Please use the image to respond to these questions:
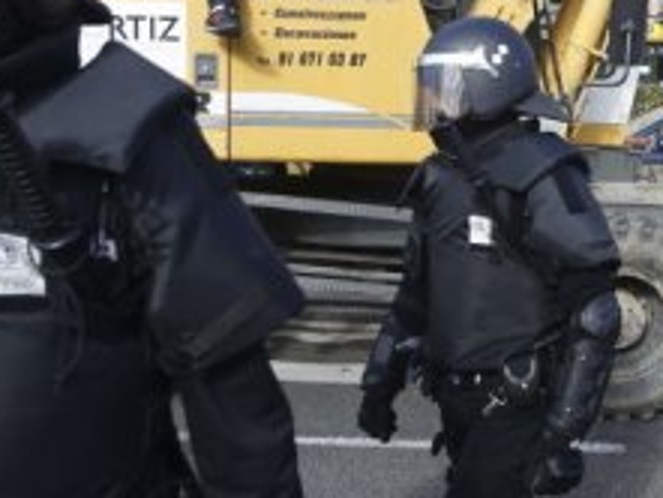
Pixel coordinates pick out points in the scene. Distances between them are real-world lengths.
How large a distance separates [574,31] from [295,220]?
1.78m

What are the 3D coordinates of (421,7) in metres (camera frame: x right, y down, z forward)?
(0.45, -1.20, 6.28)

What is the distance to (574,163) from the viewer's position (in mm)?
3294

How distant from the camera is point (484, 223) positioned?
3225mm

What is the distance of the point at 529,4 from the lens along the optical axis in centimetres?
642

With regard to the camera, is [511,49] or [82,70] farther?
[511,49]

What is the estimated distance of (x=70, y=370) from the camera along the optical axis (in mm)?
1626

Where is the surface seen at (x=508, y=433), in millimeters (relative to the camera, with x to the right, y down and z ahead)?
(449, 468, 3151)

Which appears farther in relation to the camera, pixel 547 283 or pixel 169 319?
pixel 547 283

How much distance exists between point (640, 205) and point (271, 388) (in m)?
5.16

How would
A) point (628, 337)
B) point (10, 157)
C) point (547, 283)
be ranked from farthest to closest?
point (628, 337)
point (547, 283)
point (10, 157)

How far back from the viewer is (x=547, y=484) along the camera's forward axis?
312 centimetres

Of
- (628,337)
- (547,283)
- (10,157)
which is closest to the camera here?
(10,157)

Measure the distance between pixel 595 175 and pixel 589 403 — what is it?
3.95 metres

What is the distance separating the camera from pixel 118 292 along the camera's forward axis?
1656mm

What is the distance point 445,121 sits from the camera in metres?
3.46

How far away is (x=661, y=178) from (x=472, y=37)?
398 cm

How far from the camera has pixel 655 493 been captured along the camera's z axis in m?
4.93

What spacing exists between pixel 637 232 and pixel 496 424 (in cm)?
312

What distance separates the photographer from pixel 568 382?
3143 millimetres

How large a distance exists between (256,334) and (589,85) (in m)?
5.47

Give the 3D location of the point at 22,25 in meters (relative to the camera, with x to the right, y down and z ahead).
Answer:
(-0.41, -0.30, 1.76)

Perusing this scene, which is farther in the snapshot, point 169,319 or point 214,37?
point 214,37
